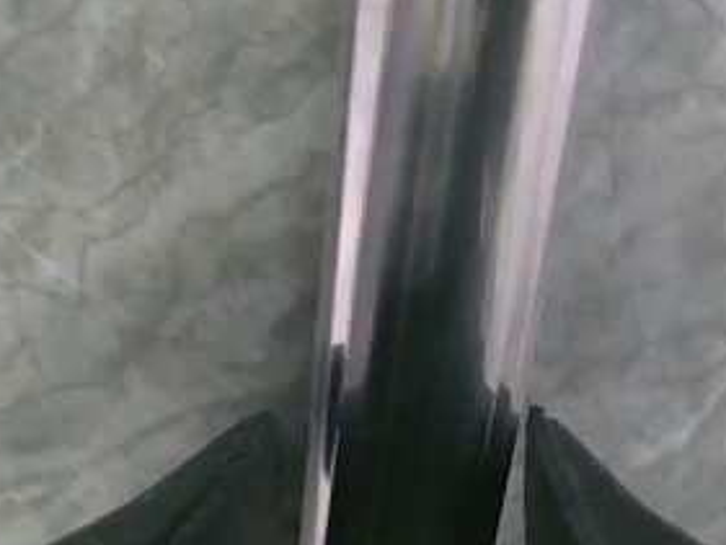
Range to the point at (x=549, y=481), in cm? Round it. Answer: 12 cm.
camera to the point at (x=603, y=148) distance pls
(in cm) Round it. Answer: 16 cm.
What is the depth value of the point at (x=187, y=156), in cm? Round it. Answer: 15 cm.
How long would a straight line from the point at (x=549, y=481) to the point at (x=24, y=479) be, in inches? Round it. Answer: 3 in.
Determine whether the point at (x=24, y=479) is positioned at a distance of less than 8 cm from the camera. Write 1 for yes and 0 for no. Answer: 0
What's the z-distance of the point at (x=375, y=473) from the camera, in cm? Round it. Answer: 13 cm.
